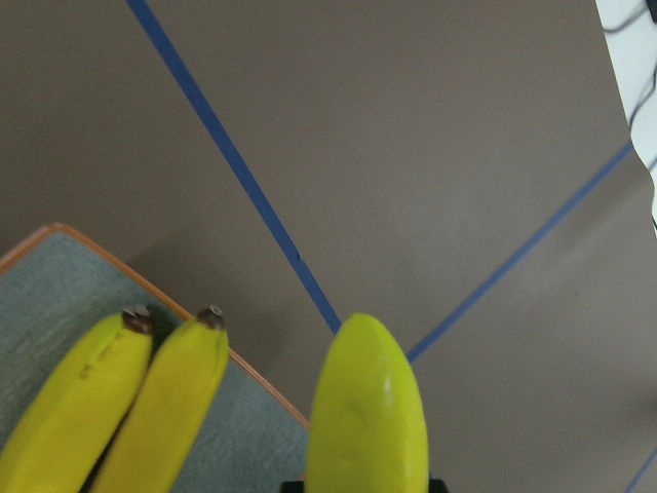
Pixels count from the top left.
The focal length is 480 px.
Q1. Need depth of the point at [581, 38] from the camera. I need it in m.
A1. About 0.446 metres

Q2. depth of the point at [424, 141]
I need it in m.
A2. About 0.380 metres

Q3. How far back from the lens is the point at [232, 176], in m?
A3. About 0.315 metres

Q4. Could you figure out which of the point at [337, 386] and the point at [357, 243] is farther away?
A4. The point at [357, 243]

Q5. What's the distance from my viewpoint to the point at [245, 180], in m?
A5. About 0.319 metres

